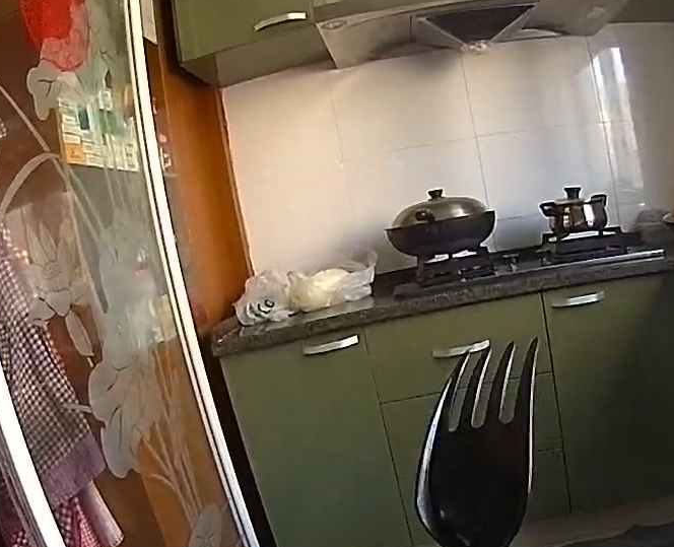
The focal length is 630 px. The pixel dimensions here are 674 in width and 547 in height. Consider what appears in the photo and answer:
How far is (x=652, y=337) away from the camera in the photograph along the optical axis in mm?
1512

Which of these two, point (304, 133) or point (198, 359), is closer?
point (198, 359)

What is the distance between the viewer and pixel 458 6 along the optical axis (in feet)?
5.563

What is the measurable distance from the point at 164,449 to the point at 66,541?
452 millimetres

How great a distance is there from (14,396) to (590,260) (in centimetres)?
141.3

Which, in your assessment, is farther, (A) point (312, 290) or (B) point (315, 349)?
(A) point (312, 290)

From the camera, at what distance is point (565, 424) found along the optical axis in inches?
61.90

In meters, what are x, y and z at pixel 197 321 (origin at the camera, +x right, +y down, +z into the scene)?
(-0.387, 0.118, 1.710)

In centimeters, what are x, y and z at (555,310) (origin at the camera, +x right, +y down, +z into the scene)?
(55.9, 8.4, 154.6)

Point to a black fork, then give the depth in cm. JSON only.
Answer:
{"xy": [479, 478], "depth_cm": 12.1}

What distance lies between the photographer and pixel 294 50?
1.936 metres

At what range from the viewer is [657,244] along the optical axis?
1.672 meters

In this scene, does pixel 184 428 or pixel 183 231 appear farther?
pixel 183 231

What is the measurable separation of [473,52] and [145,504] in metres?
1.716

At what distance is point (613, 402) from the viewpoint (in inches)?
60.84

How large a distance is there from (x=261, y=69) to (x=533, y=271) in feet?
3.789

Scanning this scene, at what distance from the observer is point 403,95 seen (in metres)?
2.100

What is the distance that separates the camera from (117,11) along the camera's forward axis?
1465 millimetres
